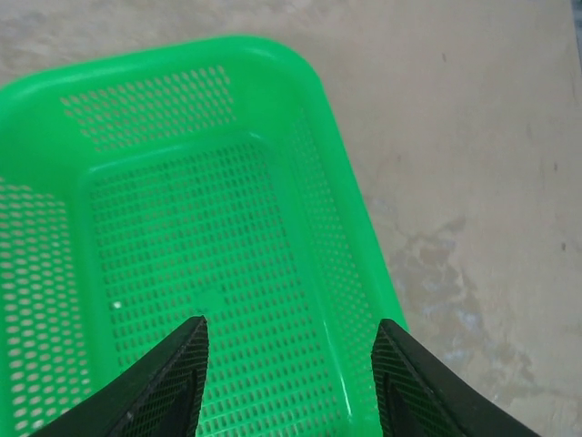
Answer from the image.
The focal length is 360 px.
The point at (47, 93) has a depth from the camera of 26.6 cm.
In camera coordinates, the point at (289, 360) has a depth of 30.7 cm.
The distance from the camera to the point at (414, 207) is 35.6 cm.
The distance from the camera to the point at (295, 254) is 33.2 cm.
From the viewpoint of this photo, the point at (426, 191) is 36.1 cm away.
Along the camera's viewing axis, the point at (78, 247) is 32.1 cm out.
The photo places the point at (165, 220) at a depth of 33.3 cm.
